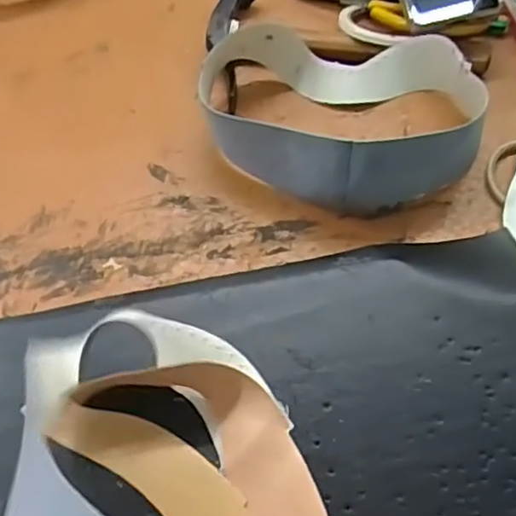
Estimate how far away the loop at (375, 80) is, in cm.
47.5
